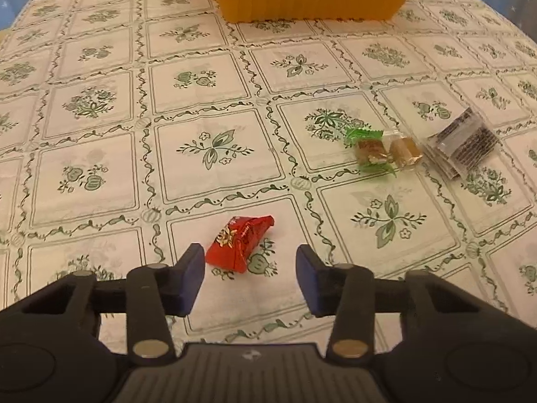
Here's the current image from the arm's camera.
Is the red snack packet located at (240, 248)'s width under 5.1 cm?
Answer: Yes
I'm curious how long the red snack packet located at (240, 248) is.
Answer: 4 cm
How far apart are the red snack packet located at (240, 248) and the orange tray located at (305, 0) in real space, point to point?
Answer: 29 cm
So how far away from us is the red snack packet located at (240, 248) in this picture?
Answer: 18 cm
